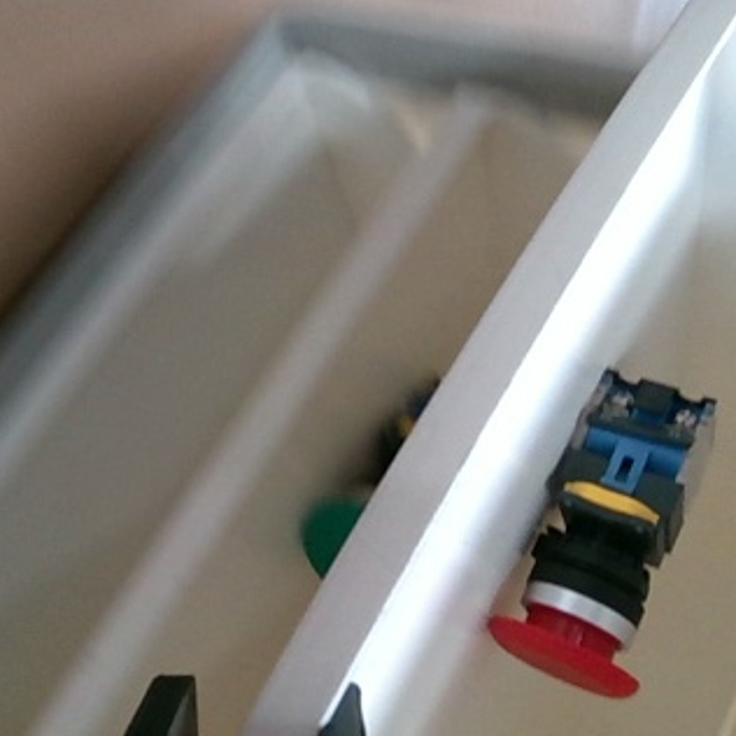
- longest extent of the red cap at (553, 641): 3 centimeters
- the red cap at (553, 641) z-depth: 18 centimeters
